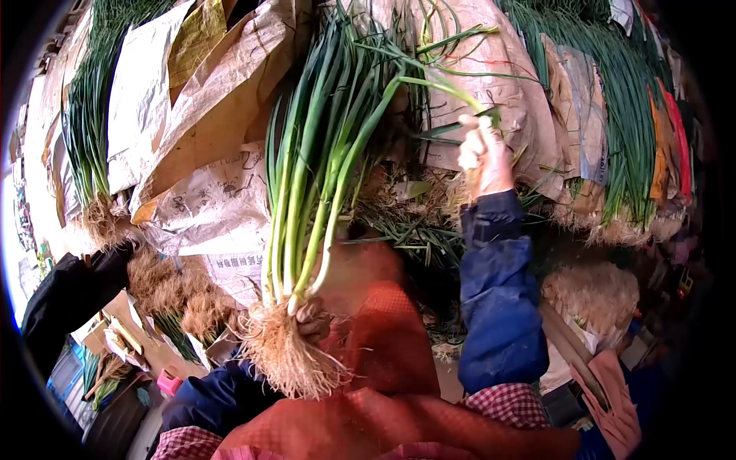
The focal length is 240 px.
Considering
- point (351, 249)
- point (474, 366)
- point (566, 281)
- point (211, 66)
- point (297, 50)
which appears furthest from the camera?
point (566, 281)

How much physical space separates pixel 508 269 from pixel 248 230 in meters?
0.497

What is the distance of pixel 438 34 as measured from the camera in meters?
0.418

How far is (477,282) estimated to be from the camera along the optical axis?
26.2 cm

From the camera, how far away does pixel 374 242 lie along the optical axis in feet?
2.546

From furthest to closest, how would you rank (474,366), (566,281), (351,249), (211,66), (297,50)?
(566,281) > (351,249) > (297,50) > (211,66) > (474,366)

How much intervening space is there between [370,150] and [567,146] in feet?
1.794

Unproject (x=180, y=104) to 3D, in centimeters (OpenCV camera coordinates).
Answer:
(-30.1, -18.6, 26.8)

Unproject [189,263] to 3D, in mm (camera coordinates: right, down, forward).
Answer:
(-1033, 280, 1107)

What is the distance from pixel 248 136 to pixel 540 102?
0.642m

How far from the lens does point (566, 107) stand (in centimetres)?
44.7

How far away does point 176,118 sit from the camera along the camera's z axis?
0.266m

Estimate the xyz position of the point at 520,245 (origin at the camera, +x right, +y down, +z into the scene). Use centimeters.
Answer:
(19.5, 3.6, 24.0)

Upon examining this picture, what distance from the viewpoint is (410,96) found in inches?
18.50

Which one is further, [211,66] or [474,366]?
[211,66]

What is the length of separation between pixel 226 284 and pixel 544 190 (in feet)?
4.814

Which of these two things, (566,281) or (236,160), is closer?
(236,160)

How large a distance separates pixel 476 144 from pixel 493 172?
47 mm

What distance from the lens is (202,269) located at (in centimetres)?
112.4

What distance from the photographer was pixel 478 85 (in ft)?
1.228

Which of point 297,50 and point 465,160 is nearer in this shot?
point 465,160

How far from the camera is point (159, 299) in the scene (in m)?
0.886

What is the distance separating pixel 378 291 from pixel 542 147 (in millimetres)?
555
